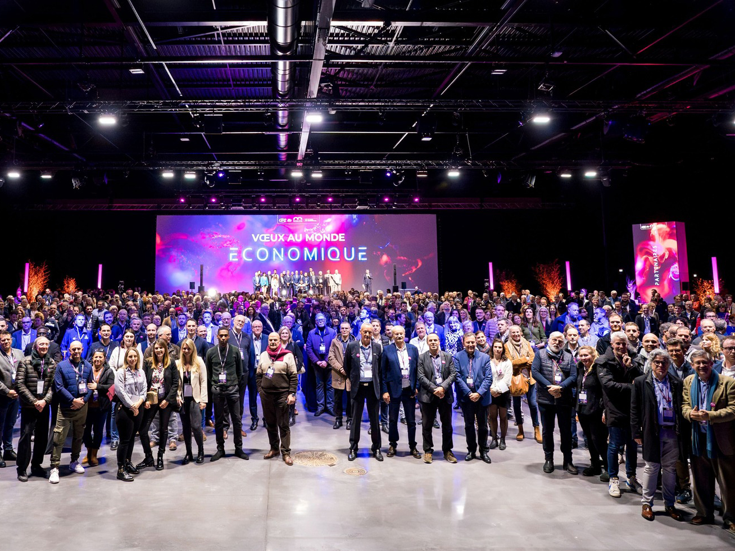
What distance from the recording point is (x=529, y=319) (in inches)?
379

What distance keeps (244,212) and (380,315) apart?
34.6 ft

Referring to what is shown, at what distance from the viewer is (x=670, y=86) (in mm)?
12305

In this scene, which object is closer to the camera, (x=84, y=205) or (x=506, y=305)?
(x=506, y=305)

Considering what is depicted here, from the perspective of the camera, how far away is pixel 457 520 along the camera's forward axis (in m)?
4.90

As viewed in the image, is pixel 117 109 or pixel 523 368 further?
pixel 117 109

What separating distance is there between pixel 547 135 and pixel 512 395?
1075 centimetres

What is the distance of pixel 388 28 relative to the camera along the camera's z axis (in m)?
9.50

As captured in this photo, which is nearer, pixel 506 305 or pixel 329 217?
pixel 506 305

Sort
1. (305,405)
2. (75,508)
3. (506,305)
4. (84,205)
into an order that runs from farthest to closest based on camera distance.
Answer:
(84,205)
(506,305)
(305,405)
(75,508)

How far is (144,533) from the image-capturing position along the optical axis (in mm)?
4283

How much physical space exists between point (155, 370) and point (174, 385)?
30cm

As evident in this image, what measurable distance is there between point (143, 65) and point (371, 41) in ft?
14.6

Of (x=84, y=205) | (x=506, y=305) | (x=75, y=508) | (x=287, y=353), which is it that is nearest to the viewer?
(x=75, y=508)

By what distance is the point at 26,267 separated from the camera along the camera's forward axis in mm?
20161

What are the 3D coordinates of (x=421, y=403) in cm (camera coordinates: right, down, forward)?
(67, 166, 693)

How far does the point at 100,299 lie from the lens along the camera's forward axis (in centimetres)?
1517

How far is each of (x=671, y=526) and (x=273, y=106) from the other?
29.7 ft

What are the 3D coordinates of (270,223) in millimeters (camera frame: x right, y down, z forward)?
(-3991, -2115, 20884)

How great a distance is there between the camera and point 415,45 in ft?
34.3

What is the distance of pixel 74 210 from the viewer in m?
19.8

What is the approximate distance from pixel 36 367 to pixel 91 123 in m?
10.0

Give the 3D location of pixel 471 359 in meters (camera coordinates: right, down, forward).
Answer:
(1.35, 1.12, 7.22)
